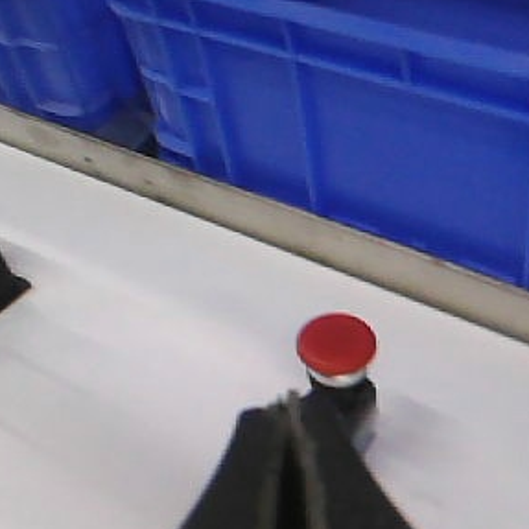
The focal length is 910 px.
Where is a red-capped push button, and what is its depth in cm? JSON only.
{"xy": [336, 345], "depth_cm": 42.3}
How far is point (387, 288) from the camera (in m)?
0.562
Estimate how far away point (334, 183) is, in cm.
54.8
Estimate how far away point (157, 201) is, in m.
0.646
